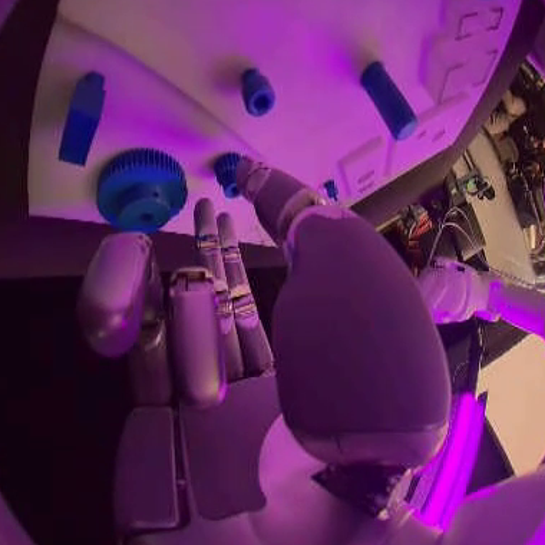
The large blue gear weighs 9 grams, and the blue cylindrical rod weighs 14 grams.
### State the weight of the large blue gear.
9 grams

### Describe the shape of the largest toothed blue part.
It is round, with teeth around its rim and a raised hub.

### between the surface at (x=352, y=162) and the surface at (x=197, y=144) which is further from camera
the surface at (x=352, y=162)

### How far does the camera sit from the surface at (x=136, y=144)?
8.3 centimeters

### What's the distance from my viewpoint to the blue gear at pixel (x=141, y=185)?
9.4 centimeters

### please estimate depth for the surface at (x=443, y=212)
52.5 centimeters

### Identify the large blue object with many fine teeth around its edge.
A gear

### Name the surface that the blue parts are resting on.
A pale, light-coloured surface

